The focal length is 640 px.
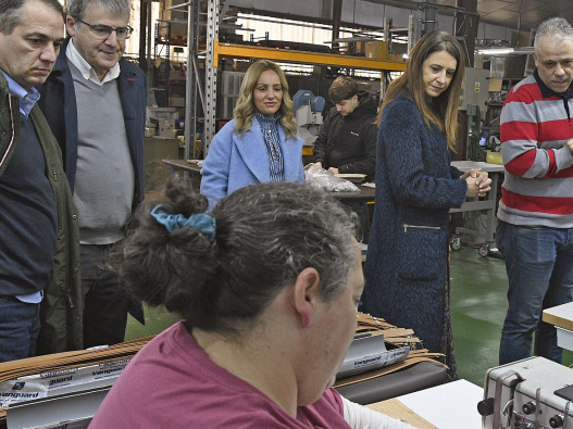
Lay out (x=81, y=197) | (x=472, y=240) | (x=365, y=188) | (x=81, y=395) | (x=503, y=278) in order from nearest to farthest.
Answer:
(x=81, y=395) < (x=81, y=197) < (x=365, y=188) < (x=503, y=278) < (x=472, y=240)

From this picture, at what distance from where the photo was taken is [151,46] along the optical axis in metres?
10.9

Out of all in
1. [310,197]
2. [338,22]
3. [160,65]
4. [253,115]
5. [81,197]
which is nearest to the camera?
[310,197]

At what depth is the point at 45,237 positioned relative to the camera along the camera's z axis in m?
1.64

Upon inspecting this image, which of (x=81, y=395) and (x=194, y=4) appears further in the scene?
(x=194, y=4)

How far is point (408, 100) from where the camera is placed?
2.25 m

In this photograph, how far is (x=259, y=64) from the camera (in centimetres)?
292

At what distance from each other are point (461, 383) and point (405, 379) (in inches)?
5.7

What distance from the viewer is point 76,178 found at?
199 centimetres

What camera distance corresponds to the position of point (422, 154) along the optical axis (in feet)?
7.45

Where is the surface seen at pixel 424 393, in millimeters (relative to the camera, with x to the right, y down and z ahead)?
(307, 399, 1417)

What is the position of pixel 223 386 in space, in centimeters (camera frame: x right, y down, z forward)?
(-7, 20, 73)

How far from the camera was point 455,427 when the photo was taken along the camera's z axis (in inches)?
51.7

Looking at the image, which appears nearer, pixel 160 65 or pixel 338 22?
pixel 160 65

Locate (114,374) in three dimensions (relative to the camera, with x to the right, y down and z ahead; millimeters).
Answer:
(-332, 309, 1242)

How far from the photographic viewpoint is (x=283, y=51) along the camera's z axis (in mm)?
5216

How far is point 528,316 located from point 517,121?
76 cm

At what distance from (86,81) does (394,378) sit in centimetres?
132

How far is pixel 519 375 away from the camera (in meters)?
1.14

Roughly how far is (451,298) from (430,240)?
235cm

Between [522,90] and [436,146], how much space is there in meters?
0.46

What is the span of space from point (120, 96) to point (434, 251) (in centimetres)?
121

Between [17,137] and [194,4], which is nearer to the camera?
[17,137]
